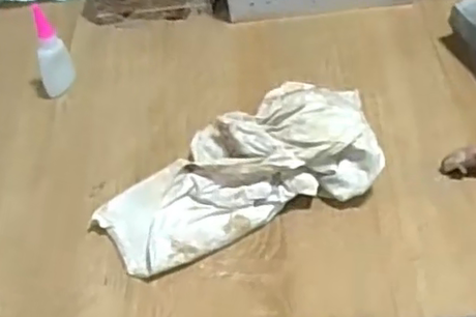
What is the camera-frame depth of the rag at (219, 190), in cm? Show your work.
Edge pixels: (91, 226), (364, 117)
Physical size across the line of sight ~ 24.8 cm
Apparent size = sqrt((364 - 91)**2 + (226 - 117)**2) = 294 px
Focal length ~ 680 px
Depth = focal length * physical size / apparent size = 680 * 24.8 / 294 = 57.4 cm
